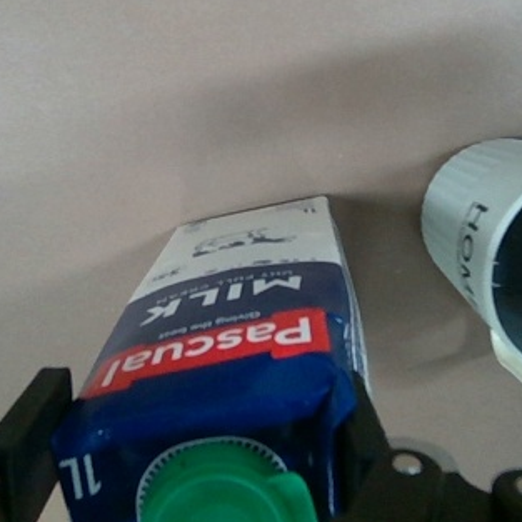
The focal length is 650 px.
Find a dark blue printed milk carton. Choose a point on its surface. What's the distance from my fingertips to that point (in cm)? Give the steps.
Where the fingertips would meet: pixel (198, 423), depth ≈ 16.4 cm
Dark blue printed milk carton: pixel (194, 442), depth ≈ 12.3 cm
Ahead = object depth - fingertip depth = 12.3 - 16.4 = -4.1 cm
Right of the fingertips ≈ 0.2 cm
Down from the fingertips ≈ -1.2 cm
Straight-line distance = √(ahead² + right² + down²) = √((-4.1)² + 0.2² + (-1.2)²) = 4.3 cm
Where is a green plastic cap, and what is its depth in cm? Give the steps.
Pixel: (220, 512)
Edge pixels: (140, 506), (312, 506)
Apparent size = 312 - 140 = 172 px
Real size ≈ 3.2 cm
Distance = focal length × real size / apparent size = 650 × 3.2 / 172 = 12.1 cm
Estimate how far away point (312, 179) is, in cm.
31.4
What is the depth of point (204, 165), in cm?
31.4
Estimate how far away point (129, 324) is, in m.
0.178
